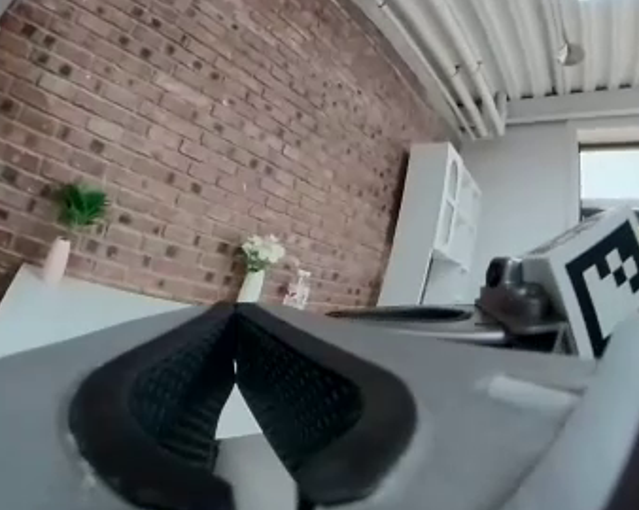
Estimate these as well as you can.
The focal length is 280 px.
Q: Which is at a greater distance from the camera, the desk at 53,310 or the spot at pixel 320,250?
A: spot at pixel 320,250
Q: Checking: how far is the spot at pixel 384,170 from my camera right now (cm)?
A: 181.5
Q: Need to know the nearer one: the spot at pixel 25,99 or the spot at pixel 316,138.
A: spot at pixel 25,99
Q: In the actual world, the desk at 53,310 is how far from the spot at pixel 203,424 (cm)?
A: 65.1
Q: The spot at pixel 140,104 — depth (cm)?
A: 68.0
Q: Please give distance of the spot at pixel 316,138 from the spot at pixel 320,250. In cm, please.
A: 55.5
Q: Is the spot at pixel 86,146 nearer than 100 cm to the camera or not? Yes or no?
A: yes
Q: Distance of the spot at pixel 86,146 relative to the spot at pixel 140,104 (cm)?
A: 22.4
